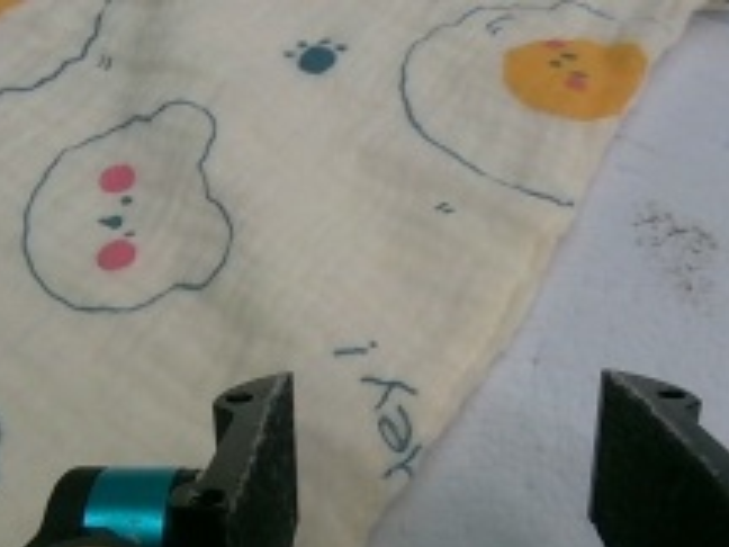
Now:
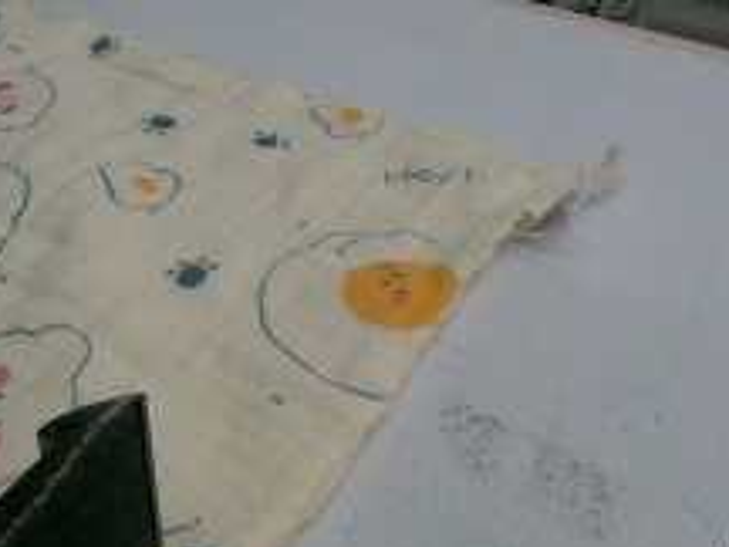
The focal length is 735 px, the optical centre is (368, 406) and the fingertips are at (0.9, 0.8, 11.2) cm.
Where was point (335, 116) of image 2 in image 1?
out of view
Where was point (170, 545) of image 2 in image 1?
[350, 372]
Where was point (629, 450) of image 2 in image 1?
out of view
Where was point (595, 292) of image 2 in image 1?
out of view
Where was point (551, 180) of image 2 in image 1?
out of view
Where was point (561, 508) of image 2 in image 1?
out of view
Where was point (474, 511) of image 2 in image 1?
[687, 340]
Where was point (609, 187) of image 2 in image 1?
out of view
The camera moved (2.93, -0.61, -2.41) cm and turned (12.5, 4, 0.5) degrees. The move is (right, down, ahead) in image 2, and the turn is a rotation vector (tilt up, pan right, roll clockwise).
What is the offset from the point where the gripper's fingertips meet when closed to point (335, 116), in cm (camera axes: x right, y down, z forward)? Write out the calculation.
Same point in image 1: out of view, so can't triangulate
Estimated depth ≈ 30.2 cm
Right of the camera = (x - centre x) · depth / focal length = (335 - 368) · 30.2 / 735 = -1.4 cm
Down from the camera = (y - centre y) · depth / focal length = (116 - 406) · 30.2 / 735 = -11.9 cm
From the fingertips = (right, down, depth) - fingertips = (-1.4, -11.9, 30.2) - (0.9, 0.8, 11.2) = (-2.3, -12.7, 19.0) cm
Between the fingers? no
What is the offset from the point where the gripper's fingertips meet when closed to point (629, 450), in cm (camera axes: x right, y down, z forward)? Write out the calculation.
Same point in image 1: out of view, so can't triangulate
Estimated depth ≈ 18.9 cm
Right of the camera = (x - centre x) · depth / focal length = (629 - 368) · 18.9 / 735 = 6.7 cm
Down from the camera = (y - centre y) · depth / focal length = (450 - 406) · 18.9 / 735 = 1.1 cm
From the fingertips = (right, down, depth) - fingertips = (6.7, 1.1, 18.9) - (0.9, 0.8, 11.2) = (5.8, 0.3, 7.7) cm
Between the fingers? no
